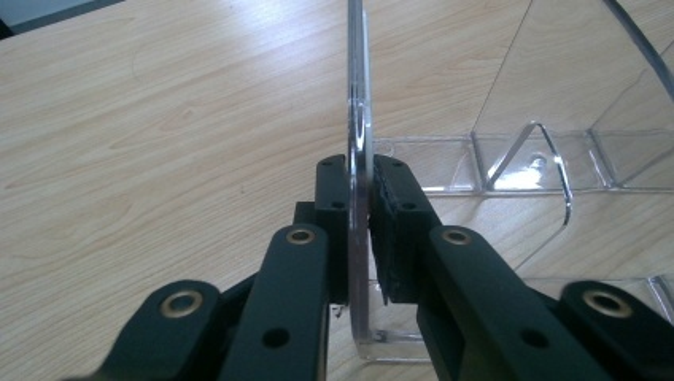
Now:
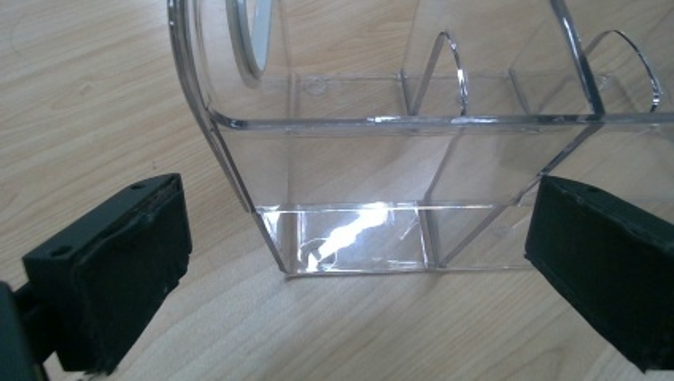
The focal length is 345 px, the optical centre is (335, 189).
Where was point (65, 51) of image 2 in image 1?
[173, 78]
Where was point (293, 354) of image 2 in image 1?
out of view
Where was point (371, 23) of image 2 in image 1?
[451, 60]
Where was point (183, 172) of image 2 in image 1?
[268, 198]
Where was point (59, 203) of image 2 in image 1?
[163, 217]
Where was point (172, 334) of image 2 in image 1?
hidden
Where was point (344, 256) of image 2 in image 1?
hidden
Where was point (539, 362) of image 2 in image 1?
out of view
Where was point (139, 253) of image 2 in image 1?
on the gripper
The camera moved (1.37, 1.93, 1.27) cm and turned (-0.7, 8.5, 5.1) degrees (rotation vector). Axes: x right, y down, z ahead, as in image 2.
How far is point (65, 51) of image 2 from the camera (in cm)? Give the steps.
Match in image 1: (173, 78)
Lens distortion: small
Without the rotation = (173, 78) rotated by (0.7, -8.5, -5.1) degrees = (94, 82)
Parallax in y = 82 - 51 = 31 px
Pixels from centre = 82 - 189 = -107 px
Depth = (focal length * move down - pixels from centre * move ahead) / parallax = (345 * 1.93 - (-107) * 1.27) / 31 = (665.85 - (-135.89)) / 31 = 801.74 / 31 = 25.9 cm
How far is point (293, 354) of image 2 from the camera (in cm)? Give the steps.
Match in image 1: out of view, so can't triangulate
Depth by eye ~ 15.8 cm
